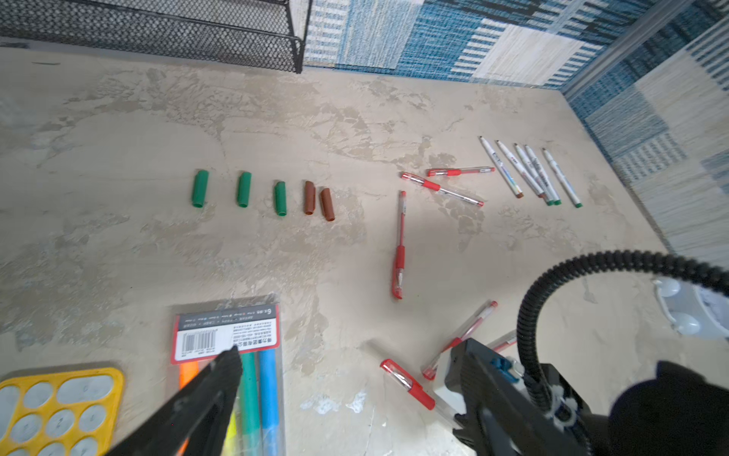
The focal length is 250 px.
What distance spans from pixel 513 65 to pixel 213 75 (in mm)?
639

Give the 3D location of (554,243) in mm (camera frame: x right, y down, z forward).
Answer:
(353, 35, 444)

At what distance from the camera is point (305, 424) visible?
0.24 metres

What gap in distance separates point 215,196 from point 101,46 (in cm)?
25.1

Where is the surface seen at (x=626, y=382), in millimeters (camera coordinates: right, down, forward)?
(399, 219, 370)

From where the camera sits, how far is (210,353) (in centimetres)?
22.9

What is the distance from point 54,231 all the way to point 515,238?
0.58 metres

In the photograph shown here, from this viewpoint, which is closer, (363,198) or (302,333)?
(302,333)

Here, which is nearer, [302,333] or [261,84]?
[302,333]

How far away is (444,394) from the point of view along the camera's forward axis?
254 mm

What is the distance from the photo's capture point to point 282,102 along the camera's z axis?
0.39 meters

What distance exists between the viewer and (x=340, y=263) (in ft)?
1.04

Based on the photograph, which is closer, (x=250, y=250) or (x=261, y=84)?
(x=250, y=250)

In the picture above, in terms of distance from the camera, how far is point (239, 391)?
9.05 inches

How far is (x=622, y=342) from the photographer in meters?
0.40

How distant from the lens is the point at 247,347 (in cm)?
23.9

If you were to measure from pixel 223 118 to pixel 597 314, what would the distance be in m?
0.63
